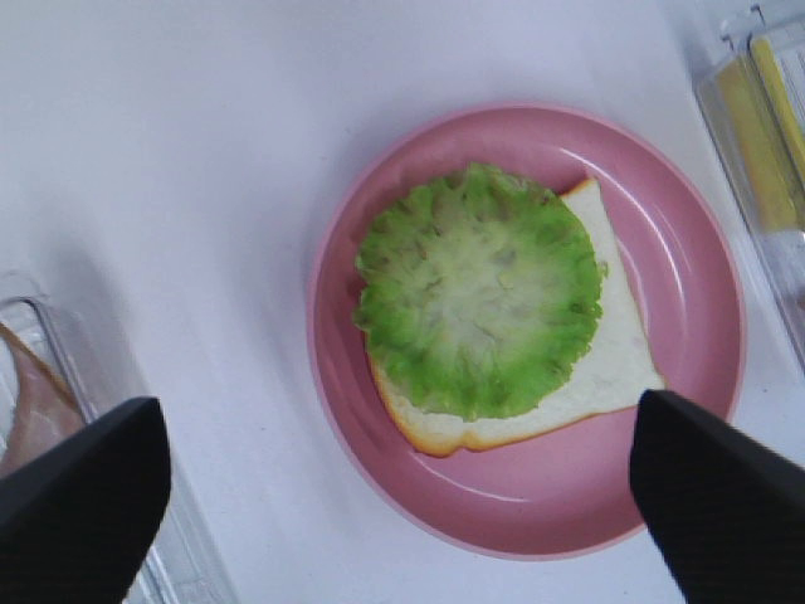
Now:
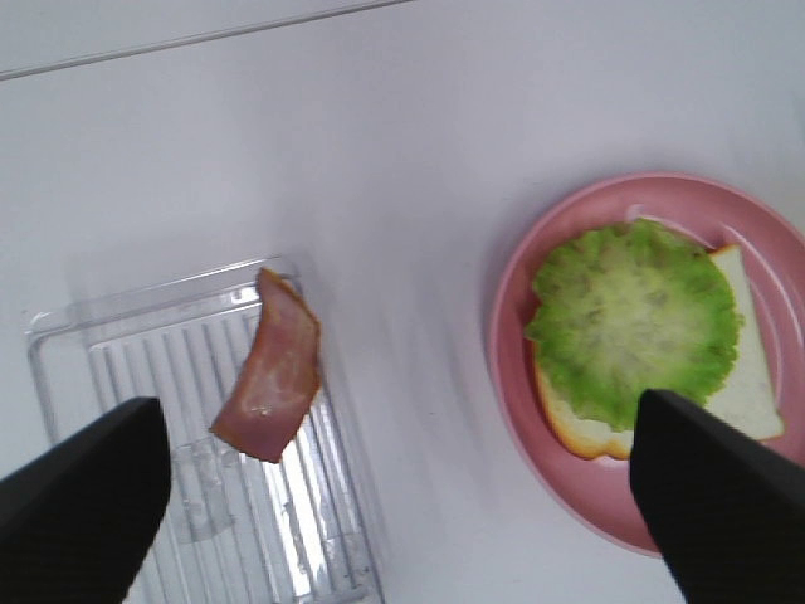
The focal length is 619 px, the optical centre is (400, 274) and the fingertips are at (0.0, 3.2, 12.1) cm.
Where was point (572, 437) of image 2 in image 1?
[421, 435]
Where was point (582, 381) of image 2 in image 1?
[425, 368]
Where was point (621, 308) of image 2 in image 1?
[464, 275]
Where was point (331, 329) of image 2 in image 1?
[129, 351]
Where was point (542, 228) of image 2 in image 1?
[367, 187]
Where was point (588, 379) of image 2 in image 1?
[431, 364]
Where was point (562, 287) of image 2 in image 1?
[392, 259]
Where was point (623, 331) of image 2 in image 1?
[468, 301]
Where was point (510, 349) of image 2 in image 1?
[345, 340]
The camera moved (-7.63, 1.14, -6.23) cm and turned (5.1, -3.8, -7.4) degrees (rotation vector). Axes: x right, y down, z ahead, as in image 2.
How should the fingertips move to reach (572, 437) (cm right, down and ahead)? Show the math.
In image 1: (421, 435)
Lens distortion: small
Corrected for the turn = (421, 435) rotated by (-5.1, 3.8, 7.4) degrees = (438, 500)
Disparity in x = 438 - 572 = -134 px
Pixels from centre = 438 - 400 = 38 px
Depth = (focal length * move right - pixels from centre * move ahead) / disparity = (619 * (-7.63) - 38 * (-6.23)) / (-134) = (-4722.97 - (-236.74)) / (-134) = -4486.23 / (-134) = 33.5 cm
Right of the camera = (x - centre x) * depth / focal length = (572 - 400) * 33.5 / 619 = 9.3 cm
Down from the camera = (y - centre y) * depth / focal length = (437 - 274) * 33.5 / 619 = 8.8 cm
From the fingertips = (right, down, depth) - fingertips = (9.3, 8.8, 33.5) - (0.0, 3.2, 12.1) = (9.3, 5.6, 21.4) cm
If I closed now, would that point be between the fingertips? no
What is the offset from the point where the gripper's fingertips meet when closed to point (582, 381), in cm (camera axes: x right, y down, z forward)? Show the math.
In image 1: (425, 368)
Lens distortion: small
Corrected for the turn = (425, 368) rotated by (-5.1, 3.8, 7.4) degrees = (451, 431)
Disparity in x = 451 - 582 = -131 px
Pixels from centre = 451 - 400 = 51 px
Depth = (focal length * move right - pixels from centre * move ahead) / disparity = (619 * (-7.63) - 51 * (-6.23)) / (-131) = (-4722.97 - (-317.73)) / (-131) = -4405.24 / (-131) = 33.6 cm
Right of the camera = (x - centre x) * depth / focal length = (582 - 400) * 33.6 / 619 = 9.9 cm
Down from the camera = (y - centre y) * depth / focal length = (381 - 274) * 33.6 / 619 = 5.8 cm
From the fingertips = (right, down, depth) - fingertips = (9.9, 5.8, 33.6) - (0.0, 3.2, 12.1) = (9.9, 2.6, 21.5) cm
If I closed now, would that point be between the fingertips? no
